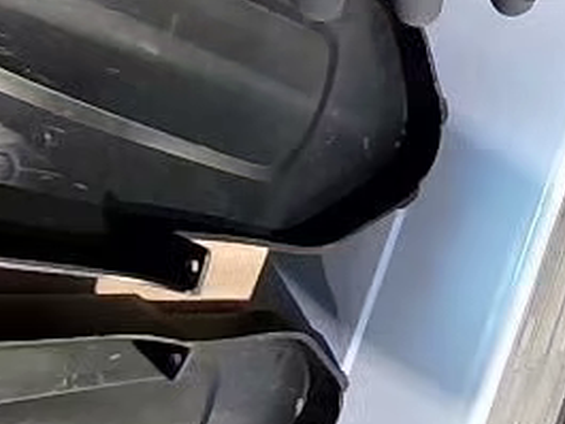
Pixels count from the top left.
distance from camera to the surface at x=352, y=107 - 36.1 centimeters
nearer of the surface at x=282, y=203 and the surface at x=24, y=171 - the surface at x=24, y=171
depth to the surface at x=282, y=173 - 35.2 centimeters
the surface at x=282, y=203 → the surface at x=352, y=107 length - 6.4 centimeters
